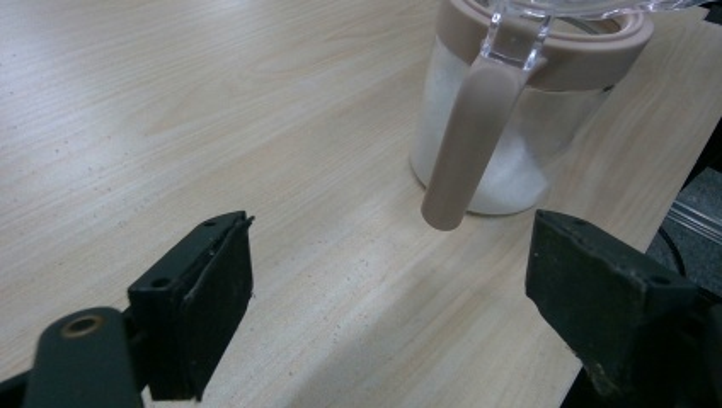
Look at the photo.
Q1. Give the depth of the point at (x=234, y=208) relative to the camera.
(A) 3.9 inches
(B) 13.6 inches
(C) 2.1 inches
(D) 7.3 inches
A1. D

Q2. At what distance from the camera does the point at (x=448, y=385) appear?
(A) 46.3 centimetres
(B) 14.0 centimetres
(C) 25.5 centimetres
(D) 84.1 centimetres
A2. B

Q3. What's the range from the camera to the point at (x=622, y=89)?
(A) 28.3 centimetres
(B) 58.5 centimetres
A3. A

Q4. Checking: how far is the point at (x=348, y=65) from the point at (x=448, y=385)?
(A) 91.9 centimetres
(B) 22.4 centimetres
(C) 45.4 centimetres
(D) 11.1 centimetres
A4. B

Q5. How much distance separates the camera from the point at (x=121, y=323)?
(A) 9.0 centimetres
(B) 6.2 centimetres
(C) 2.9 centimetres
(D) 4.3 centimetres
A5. B

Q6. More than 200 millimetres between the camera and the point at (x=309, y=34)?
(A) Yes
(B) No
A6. A

